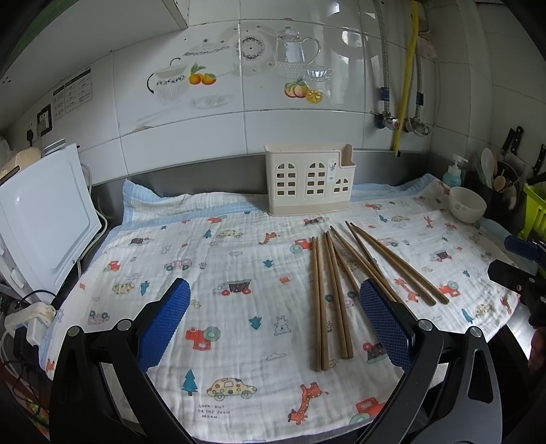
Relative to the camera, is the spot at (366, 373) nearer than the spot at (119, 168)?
Yes

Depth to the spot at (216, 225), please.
Roughly 17.0 in

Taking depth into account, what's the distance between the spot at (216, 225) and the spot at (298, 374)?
Roughly 13.0 in

